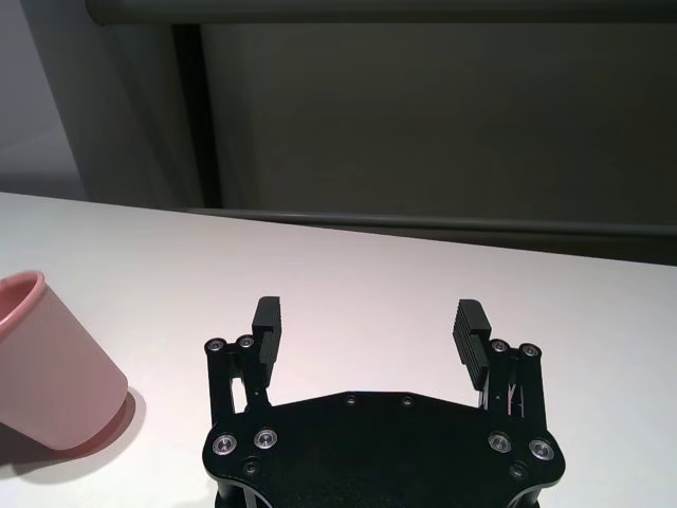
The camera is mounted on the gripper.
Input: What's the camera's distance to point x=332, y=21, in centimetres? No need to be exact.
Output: About 61 centimetres from the camera.
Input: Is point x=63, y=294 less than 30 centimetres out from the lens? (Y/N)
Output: N.
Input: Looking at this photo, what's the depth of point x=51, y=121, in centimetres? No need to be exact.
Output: 56 centimetres or so.
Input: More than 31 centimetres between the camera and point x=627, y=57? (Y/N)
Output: Y.
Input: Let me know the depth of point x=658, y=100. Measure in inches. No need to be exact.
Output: 31 inches or so.
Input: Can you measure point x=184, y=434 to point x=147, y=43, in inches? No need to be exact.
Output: Around 30 inches.
